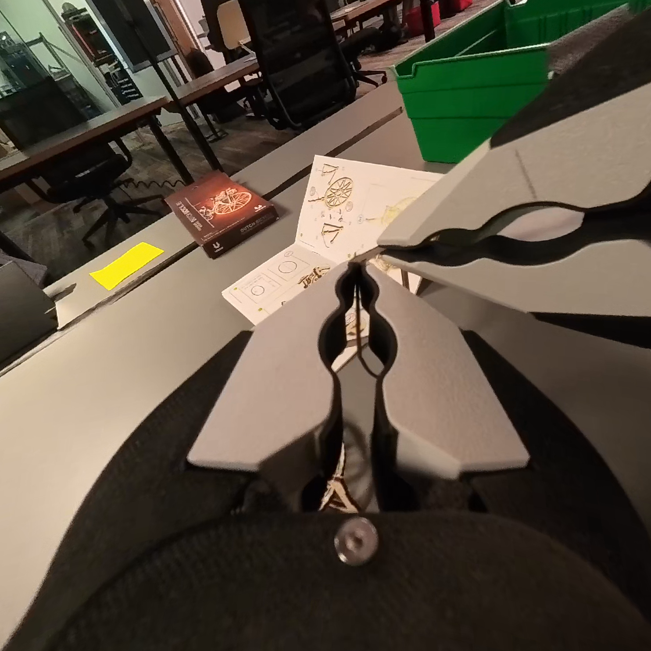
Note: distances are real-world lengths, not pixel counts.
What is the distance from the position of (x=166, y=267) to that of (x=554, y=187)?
0.447 m

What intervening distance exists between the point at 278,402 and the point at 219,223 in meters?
0.384

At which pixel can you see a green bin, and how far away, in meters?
(463, 108), 0.297 meters

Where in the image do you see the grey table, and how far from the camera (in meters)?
(76, 404), 0.314 meters

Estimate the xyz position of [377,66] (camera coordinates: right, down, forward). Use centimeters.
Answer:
(63.8, -308.5, 391.4)

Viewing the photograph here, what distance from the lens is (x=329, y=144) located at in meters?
0.535

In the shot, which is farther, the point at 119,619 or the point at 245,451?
the point at 245,451

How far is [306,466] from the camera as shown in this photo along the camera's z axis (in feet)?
0.234

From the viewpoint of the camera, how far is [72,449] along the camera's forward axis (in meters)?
0.278

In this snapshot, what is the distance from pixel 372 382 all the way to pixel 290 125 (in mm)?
2066

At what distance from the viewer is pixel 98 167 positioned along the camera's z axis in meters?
2.447

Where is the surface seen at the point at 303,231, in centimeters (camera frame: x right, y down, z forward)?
(-1.9, -9.6, 35.0)

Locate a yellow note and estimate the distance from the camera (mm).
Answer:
(127, 265), 486 mm

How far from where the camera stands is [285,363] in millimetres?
88

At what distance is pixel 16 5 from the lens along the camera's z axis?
13.826 ft

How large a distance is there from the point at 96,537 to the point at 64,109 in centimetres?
330.7

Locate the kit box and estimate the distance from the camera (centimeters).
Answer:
(222, 210), 44.8 centimeters

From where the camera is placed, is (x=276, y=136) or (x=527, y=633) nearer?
(x=527, y=633)

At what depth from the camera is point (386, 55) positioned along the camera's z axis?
422.7cm

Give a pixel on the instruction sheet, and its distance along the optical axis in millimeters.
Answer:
(336, 198), 310 millimeters

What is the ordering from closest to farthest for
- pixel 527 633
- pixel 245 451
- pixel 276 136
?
pixel 527 633
pixel 245 451
pixel 276 136

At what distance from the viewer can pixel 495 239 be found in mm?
117
